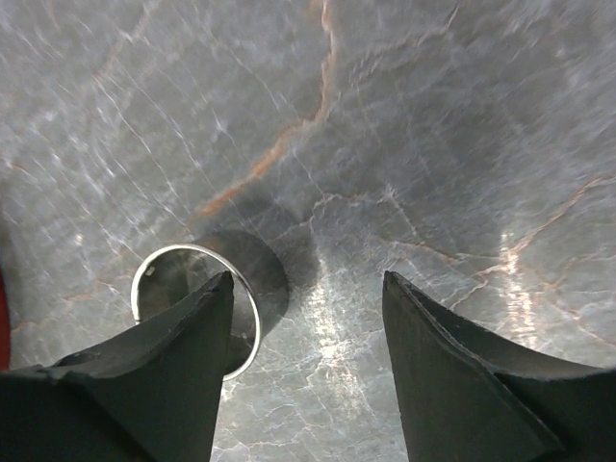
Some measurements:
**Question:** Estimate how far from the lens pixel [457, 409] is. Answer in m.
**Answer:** around 0.072 meters

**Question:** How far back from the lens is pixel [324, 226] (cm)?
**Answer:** around 18.0 centimeters

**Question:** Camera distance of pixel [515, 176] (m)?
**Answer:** around 0.151 meters

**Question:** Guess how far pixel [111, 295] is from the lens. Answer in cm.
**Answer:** around 22.9 centimeters

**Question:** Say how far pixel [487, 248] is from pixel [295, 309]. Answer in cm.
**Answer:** around 8.8 centimeters

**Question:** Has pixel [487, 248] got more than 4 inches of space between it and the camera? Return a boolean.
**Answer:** true

